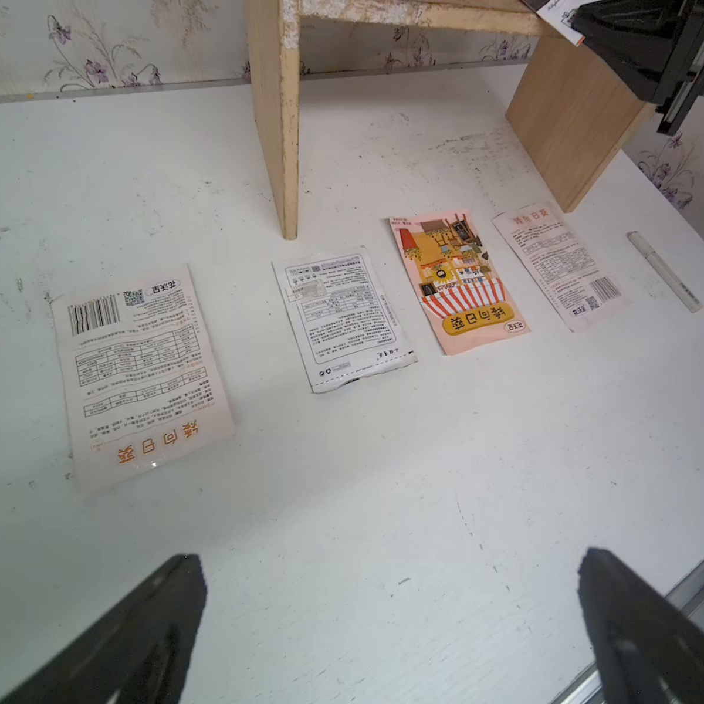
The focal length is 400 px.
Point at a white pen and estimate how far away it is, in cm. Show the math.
Pixel: (664, 271)
Endpoints: (630, 231), (698, 310)
Size in pixels = sqrt((698 - 630)^2 + (310 - 231)^2) = 104 px
Physical size: about 13.4 cm
Distance from the camera = focal length * physical size / size in pixels = 400 * 13.4 / 104 = 51.5 cm
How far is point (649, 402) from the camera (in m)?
0.44
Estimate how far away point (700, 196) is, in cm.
66.1
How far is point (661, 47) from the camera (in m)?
0.27
